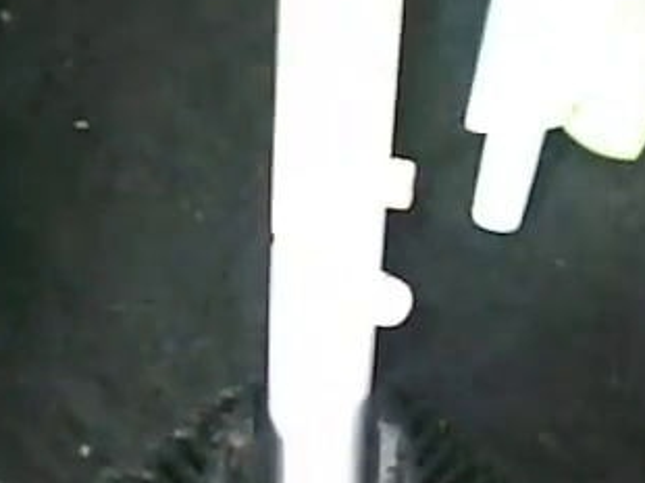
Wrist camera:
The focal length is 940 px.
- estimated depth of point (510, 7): 104 millimetres
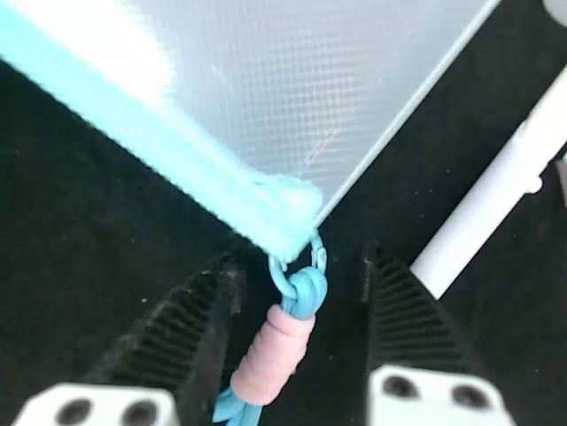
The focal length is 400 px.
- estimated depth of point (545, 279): 138 millimetres
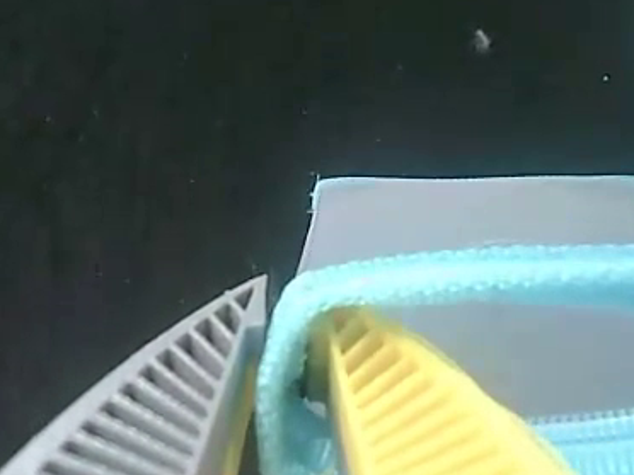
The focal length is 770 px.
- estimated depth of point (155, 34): 296 millimetres
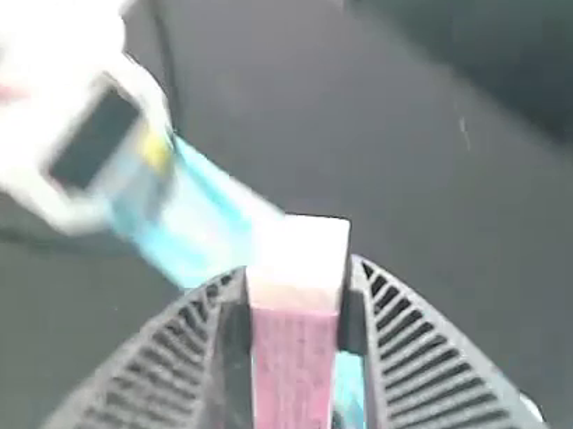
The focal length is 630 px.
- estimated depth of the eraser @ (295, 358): 134 millimetres
